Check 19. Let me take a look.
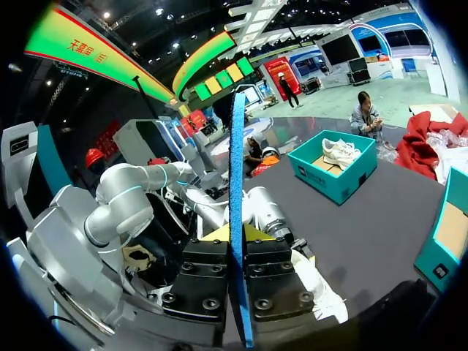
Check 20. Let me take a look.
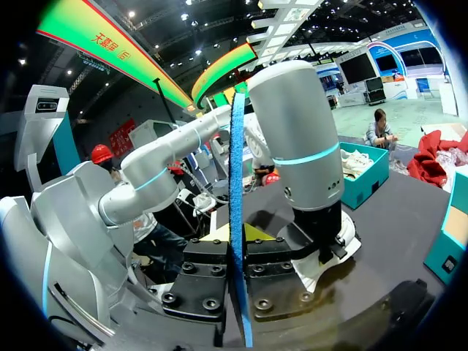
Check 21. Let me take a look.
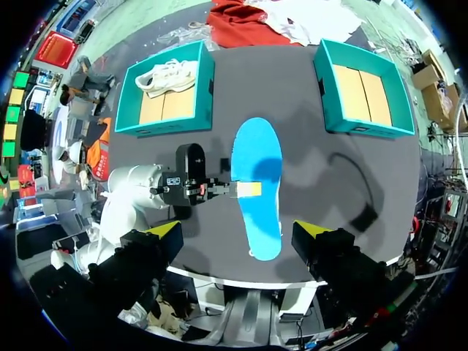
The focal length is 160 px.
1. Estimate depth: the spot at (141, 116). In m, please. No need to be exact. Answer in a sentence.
From the viewpoint of this photo, the spot at (141, 116) is 0.6 m away.
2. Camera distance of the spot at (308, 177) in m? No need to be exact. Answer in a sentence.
The camera is separated from the spot at (308, 177) by 0.5 m.
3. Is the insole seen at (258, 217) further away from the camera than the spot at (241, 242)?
Nope
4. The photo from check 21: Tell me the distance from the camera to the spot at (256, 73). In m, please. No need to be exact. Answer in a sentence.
The camera sees the spot at (256, 73) at a depth of 0.5 m.
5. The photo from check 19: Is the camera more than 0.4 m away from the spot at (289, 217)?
Yep
